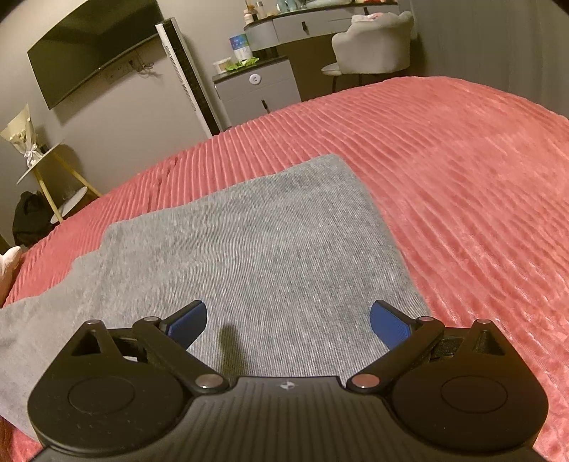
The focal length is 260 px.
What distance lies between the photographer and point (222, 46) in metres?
1.295

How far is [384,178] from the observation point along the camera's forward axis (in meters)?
0.249

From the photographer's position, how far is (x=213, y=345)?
0.545 feet

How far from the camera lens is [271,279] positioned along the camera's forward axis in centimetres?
18.9

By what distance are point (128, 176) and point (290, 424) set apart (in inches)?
84.79

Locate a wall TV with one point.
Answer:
[92, 46]

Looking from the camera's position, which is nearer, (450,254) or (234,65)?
(450,254)

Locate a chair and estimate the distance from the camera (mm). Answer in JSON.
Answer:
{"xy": [373, 53], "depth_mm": 1004}

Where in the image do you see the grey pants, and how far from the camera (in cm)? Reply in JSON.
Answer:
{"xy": [256, 249], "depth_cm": 21.4}

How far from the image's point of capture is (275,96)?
1.282 metres

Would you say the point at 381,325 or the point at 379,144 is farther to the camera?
the point at 379,144

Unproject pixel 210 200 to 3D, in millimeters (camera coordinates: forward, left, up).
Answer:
(285, 87, 46)

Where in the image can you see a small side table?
(40, 162)

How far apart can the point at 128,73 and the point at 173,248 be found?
5.976 feet

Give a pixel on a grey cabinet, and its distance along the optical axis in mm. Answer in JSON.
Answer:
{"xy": [256, 89], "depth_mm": 1233}

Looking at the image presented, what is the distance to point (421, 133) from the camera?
29.3cm

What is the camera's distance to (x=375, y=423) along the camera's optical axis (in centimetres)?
4.3

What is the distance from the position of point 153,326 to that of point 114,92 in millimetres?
2002

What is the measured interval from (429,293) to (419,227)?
0.060m

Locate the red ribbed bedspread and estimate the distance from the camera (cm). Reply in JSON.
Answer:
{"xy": [462, 170], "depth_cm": 22.6}

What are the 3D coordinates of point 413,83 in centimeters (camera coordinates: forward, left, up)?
(43.2, -25.8, 32.5)

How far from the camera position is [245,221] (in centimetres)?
24.3

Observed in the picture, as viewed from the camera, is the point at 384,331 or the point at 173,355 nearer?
the point at 173,355
